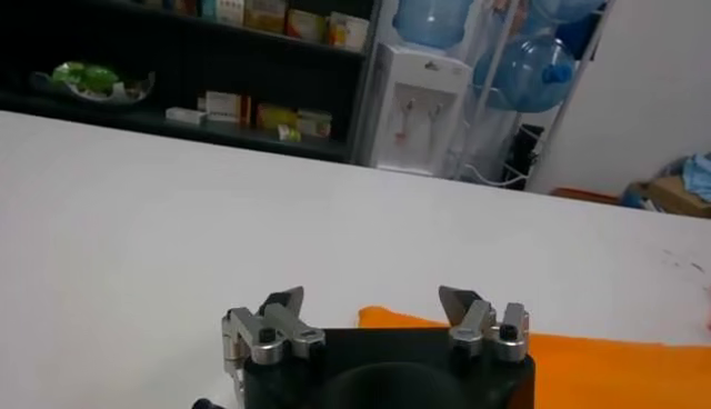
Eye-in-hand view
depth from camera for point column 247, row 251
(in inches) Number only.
11.4
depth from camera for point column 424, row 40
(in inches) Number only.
51.3
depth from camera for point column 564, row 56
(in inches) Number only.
51.3
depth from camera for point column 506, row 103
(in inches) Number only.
55.3
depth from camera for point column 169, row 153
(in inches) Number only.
16.2
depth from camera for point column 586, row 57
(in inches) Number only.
51.4
